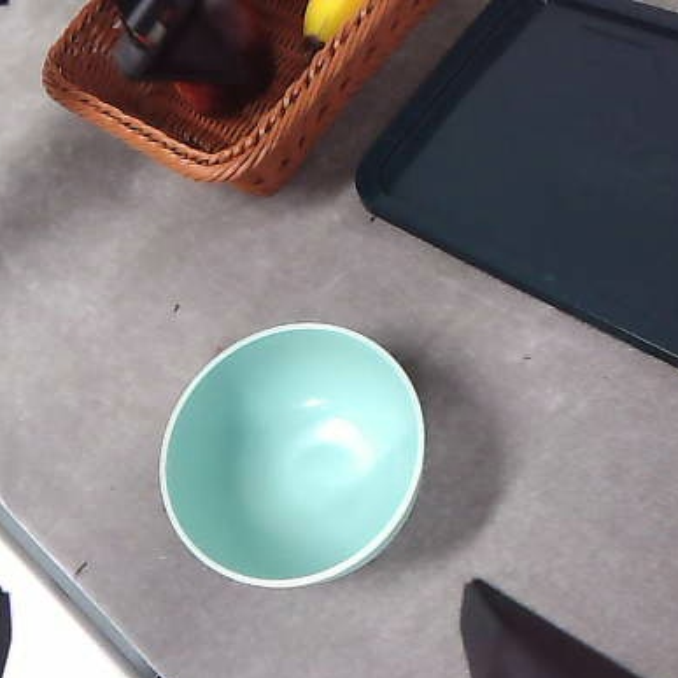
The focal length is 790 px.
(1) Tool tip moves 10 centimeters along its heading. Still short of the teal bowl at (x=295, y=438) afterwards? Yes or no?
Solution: yes
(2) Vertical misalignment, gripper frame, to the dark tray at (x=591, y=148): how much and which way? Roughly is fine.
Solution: up 5 centimeters
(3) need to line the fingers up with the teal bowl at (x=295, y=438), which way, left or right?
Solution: right
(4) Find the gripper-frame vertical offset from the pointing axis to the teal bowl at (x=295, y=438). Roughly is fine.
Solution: down 8 centimeters
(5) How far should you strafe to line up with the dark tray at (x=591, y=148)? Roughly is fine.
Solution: right 18 centimeters
